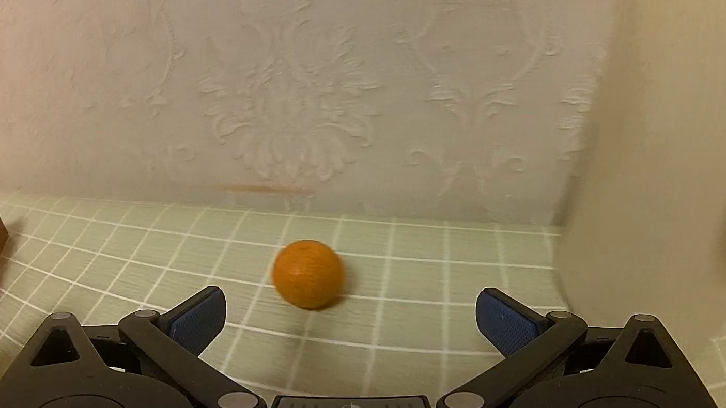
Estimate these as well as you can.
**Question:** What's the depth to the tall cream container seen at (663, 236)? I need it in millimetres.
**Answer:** That's 124 millimetres.

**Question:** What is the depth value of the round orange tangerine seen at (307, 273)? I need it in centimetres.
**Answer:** Close to 21 centimetres.

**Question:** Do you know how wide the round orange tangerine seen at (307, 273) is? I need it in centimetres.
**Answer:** I'd put it at 4 centimetres.

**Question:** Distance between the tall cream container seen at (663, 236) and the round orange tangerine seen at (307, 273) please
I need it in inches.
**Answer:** About 7 inches, straight-line.

